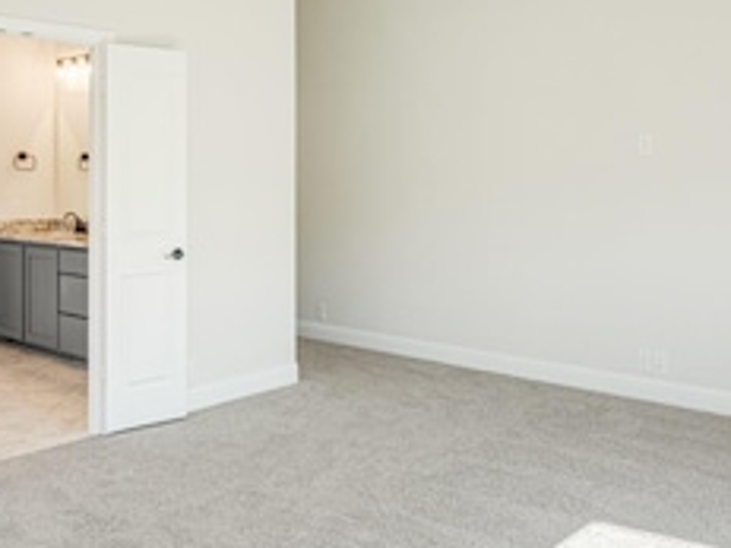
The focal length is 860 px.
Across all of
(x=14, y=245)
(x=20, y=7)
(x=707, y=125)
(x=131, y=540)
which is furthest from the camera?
(x=14, y=245)

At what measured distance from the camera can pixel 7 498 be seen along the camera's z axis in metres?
3.84

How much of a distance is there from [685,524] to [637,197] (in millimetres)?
2317

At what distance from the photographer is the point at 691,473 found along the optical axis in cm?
415

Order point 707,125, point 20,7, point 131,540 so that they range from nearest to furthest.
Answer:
point 131,540 → point 20,7 → point 707,125

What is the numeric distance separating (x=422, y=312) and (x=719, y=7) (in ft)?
9.74

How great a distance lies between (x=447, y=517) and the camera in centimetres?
365

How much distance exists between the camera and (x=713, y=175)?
5010 millimetres

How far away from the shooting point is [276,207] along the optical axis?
558 centimetres

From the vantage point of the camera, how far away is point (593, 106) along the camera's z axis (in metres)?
5.46

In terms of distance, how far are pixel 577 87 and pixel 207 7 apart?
7.97 ft

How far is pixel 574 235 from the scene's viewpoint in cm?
565

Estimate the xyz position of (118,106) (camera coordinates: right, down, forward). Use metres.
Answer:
(-1.33, -0.93, 4.55)

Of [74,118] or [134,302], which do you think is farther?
[74,118]

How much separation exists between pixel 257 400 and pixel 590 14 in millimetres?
3235

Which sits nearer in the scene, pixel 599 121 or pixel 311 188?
pixel 599 121

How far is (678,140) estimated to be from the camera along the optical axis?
512 cm

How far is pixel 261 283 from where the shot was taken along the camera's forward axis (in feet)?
18.1

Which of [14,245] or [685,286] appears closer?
[685,286]

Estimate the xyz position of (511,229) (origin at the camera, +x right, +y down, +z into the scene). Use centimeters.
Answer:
(101, -34, 596)

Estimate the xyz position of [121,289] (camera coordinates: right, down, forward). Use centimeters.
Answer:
(-132, 6, 469)

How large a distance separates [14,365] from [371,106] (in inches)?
129

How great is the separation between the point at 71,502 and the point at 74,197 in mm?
4084
